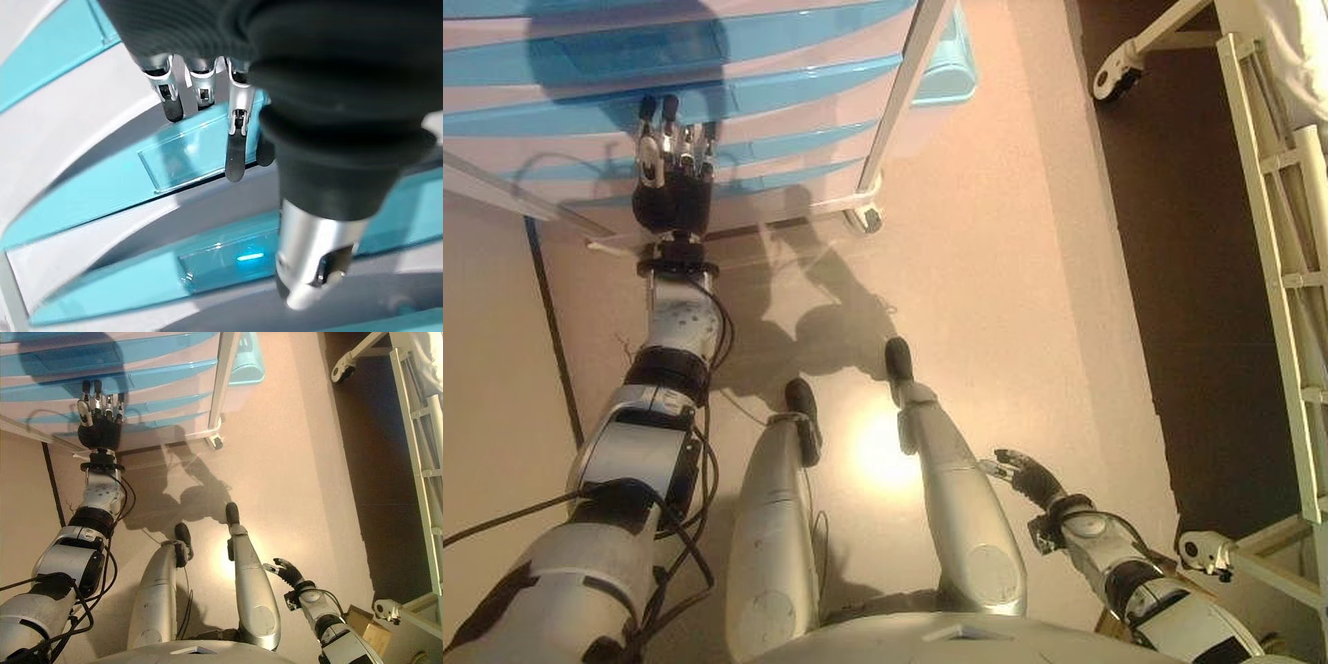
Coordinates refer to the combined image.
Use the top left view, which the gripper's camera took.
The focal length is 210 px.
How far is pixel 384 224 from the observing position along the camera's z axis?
3.60 inches

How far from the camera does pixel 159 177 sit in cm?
11.2
